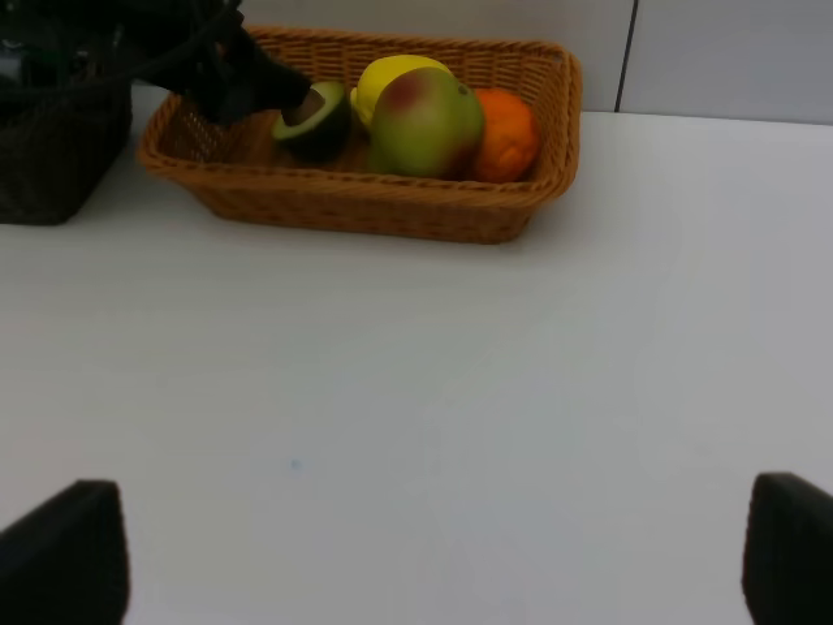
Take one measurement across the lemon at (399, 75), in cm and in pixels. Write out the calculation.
Actual size ≈ 6.8 cm
Edges: (353, 107), (428, 57)
Size in pixels = √((428 - 353)² + (107 - 57)²) = 90 px
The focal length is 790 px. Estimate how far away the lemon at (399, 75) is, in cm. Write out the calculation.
Depth = focal length · actual size / size in pixels = 790 · 6.8 / 90 = 59.7 cm
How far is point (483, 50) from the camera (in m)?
0.637
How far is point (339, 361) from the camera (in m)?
0.500
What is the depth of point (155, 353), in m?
0.508
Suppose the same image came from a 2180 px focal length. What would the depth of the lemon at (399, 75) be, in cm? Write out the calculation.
Depth = focal length · actual size / size in pixels = 2180 · 6.8 / 90 = 164.7 cm
